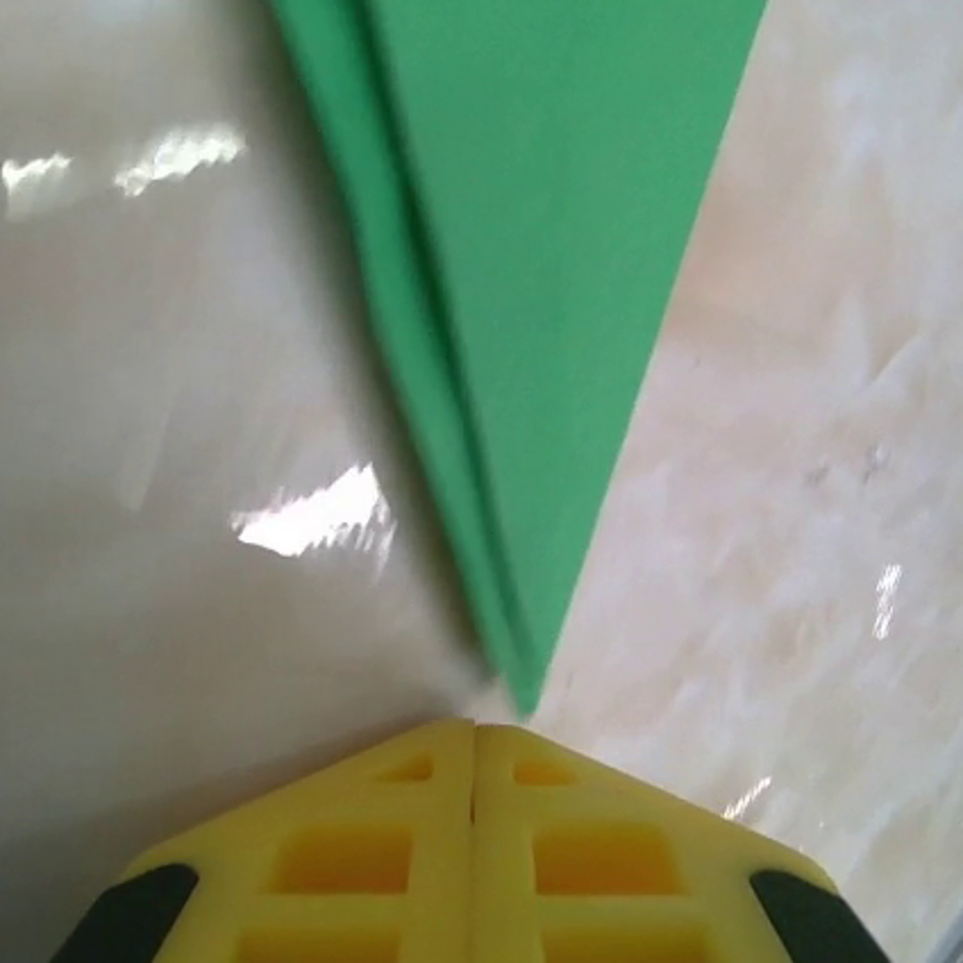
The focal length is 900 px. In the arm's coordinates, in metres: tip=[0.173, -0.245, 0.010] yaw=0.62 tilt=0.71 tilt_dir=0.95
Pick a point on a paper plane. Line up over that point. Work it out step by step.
Paper plane: at (550, 237)
Where the gripper would land: (454, 760)
Gap right in the image ~ 0.009 m
Gap up in the image ~ 0.055 m
Image right, in the arm's axes = (cos(yaw), sin(yaw)) = (cos(0.62), sin(0.62)) = (0.814, 0.581)
Image up, in the arm's axes = (-sin(yaw), cos(yaw)) = (-0.581, 0.814)
Move = gap right * image right + gap up * image up = 0.009 * (0.814, 0.581) + 0.055 * (-0.581, 0.814) = (-0.025, 0.050) m
New position = tip + move = (0.173, -0.245) + (-0.025, 0.050) = (0.148, -0.195) m
Distance to move = sqrt((-0.025)**2 + 0.050**2) = 0.056 m
Lined up before moving (within 0.02 m)? 0.056 >= 0.02, so no
